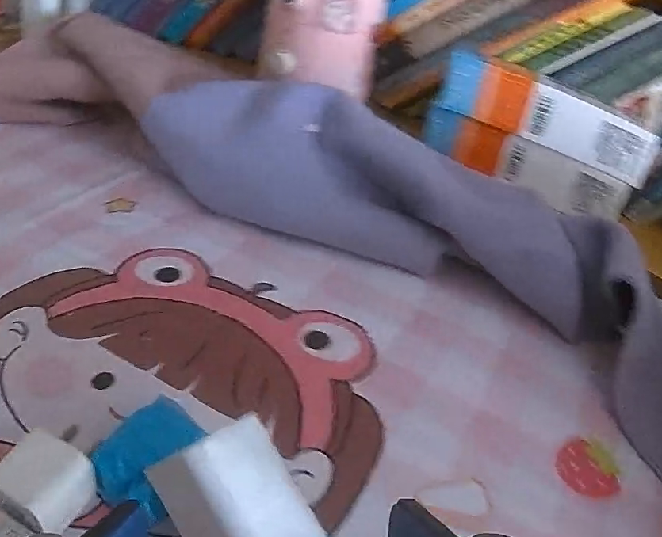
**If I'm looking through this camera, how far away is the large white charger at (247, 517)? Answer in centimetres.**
14.3 cm

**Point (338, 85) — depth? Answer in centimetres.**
41.7 cm

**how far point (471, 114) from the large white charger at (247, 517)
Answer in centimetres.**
31.7 cm

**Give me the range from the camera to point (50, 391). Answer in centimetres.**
22.2 cm

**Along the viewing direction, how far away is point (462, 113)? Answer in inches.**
15.2 in

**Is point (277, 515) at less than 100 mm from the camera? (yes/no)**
No

